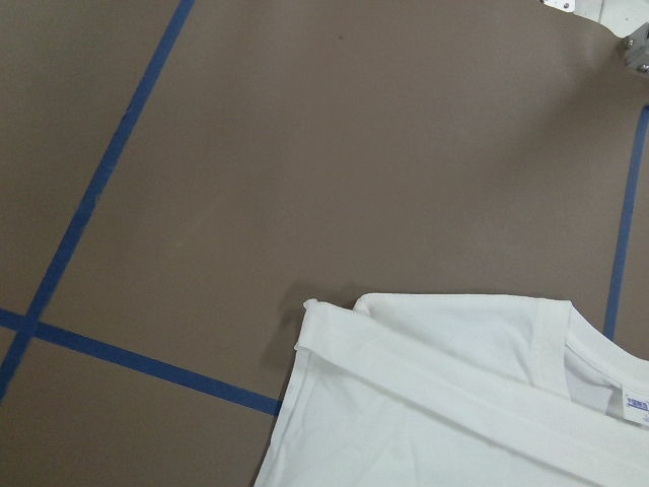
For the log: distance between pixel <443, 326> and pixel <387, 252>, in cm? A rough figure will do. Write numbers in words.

seven centimetres

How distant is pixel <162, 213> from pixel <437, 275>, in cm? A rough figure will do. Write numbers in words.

twenty centimetres

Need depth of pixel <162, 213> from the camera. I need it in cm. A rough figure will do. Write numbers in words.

thirty-two centimetres

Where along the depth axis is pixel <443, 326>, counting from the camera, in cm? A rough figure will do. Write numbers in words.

thirty-four centimetres

